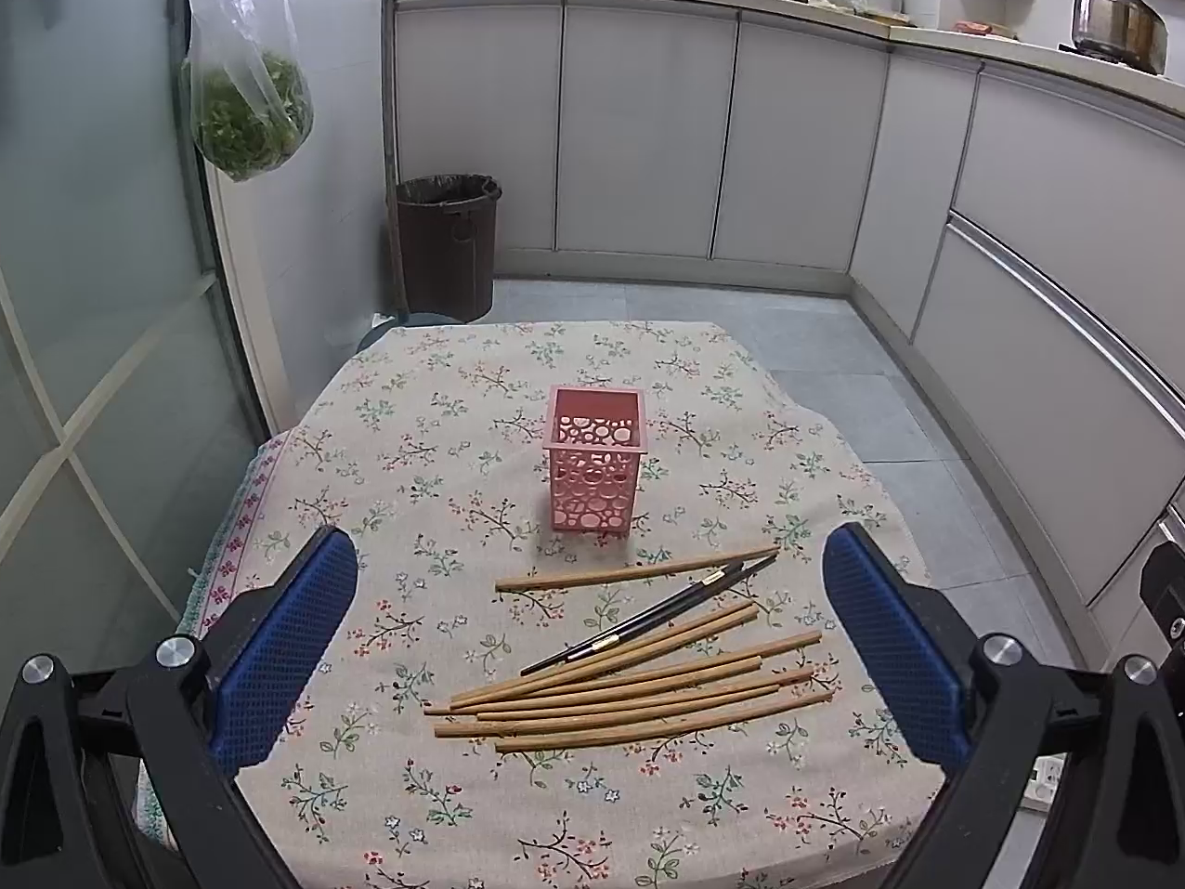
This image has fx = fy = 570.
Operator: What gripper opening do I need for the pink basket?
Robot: 68mm
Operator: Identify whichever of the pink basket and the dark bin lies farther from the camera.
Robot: the dark bin
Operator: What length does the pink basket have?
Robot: 122mm
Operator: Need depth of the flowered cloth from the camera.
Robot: 546mm
